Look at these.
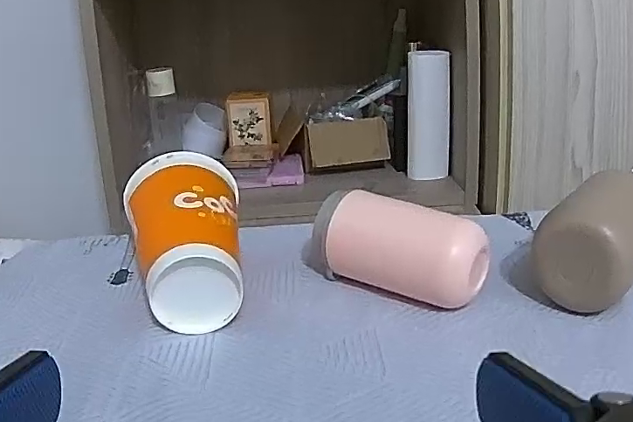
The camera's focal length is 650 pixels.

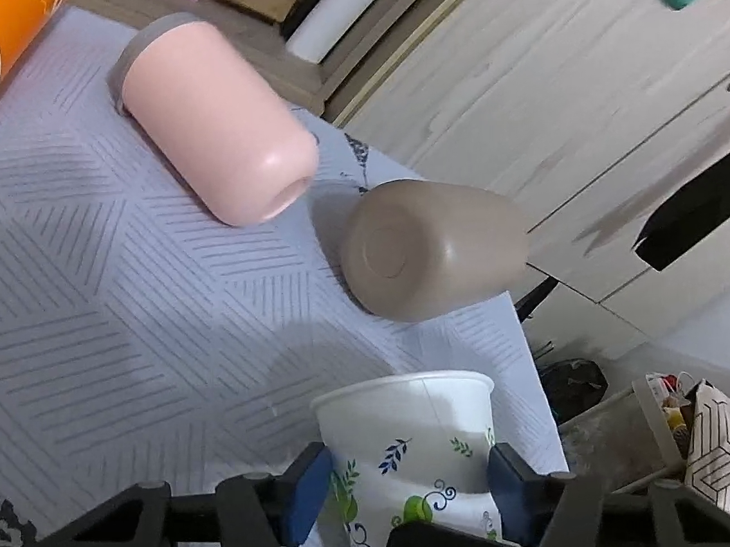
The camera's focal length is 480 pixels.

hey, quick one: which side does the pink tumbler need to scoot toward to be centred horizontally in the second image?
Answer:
Right
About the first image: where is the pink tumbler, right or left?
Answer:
Right
